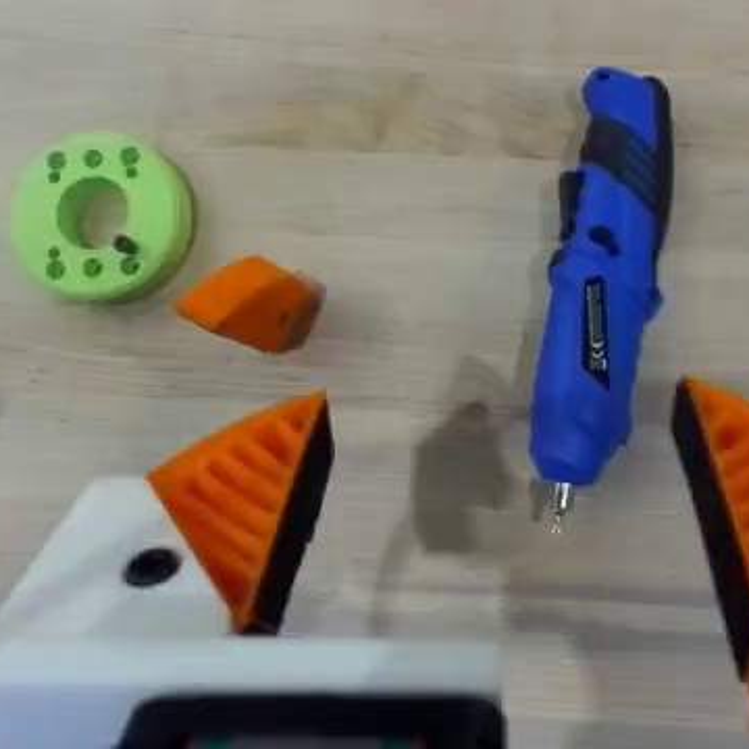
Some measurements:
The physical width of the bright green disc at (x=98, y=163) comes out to 9.0 centimeters.
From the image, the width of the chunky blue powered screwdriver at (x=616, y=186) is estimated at 5.1 centimeters.
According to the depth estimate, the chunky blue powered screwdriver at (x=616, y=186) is 36.2 centimeters from the camera.
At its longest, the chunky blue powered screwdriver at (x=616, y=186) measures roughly 20.1 centimeters.
